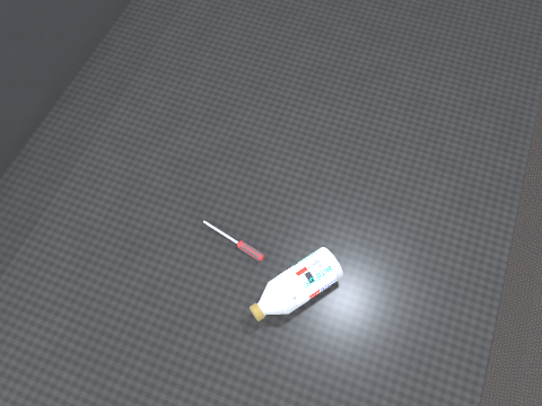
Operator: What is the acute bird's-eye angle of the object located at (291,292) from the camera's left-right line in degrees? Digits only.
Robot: 34
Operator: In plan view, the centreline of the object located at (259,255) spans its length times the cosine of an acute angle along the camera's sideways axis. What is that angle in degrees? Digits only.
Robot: 34
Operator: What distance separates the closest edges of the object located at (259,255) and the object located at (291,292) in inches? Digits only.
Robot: 2.2
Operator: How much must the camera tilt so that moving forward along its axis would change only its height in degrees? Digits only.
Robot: 28
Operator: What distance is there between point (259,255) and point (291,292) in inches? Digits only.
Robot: 4.6
